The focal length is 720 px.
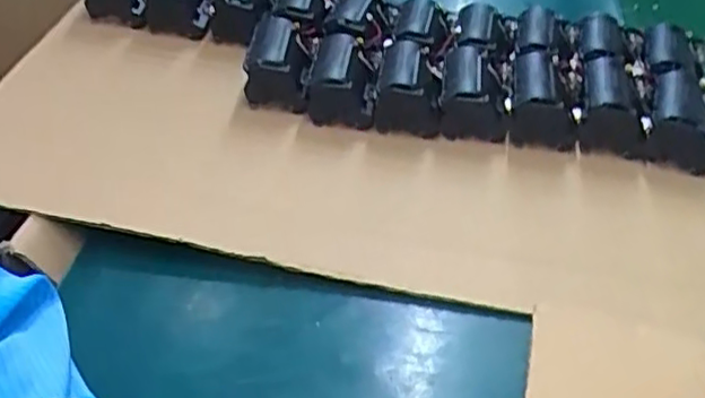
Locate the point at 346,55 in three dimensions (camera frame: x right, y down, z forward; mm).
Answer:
(-4, -96, 482)

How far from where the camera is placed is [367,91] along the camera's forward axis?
19.49 inches

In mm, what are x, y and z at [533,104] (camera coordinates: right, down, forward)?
(120, -62, 474)

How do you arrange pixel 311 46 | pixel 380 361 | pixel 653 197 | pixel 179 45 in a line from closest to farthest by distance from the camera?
pixel 380 361 → pixel 653 197 → pixel 311 46 → pixel 179 45

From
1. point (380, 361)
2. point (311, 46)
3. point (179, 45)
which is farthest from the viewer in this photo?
point (179, 45)

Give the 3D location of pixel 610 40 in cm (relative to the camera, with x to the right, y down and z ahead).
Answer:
(19.0, -11.7, 52.8)

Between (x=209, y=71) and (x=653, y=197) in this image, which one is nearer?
(x=653, y=197)

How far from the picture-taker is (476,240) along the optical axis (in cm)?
47.9

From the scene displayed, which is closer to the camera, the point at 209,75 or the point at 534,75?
the point at 534,75

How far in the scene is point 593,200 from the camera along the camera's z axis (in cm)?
46.4

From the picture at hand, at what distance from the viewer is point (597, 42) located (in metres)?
0.53

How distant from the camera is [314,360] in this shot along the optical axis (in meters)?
0.39

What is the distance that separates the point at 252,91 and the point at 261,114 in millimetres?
19

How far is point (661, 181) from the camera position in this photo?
0.48 metres

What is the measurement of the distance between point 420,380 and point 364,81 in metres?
0.21

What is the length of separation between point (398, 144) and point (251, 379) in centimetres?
20.1

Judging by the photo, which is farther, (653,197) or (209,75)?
(209,75)

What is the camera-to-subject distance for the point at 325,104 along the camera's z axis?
498 millimetres

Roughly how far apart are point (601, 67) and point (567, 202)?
106mm

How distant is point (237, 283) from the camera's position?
427 millimetres

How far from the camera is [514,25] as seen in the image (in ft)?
1.82

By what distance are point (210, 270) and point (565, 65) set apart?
11.52 inches

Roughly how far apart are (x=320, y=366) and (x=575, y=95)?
0.27 metres
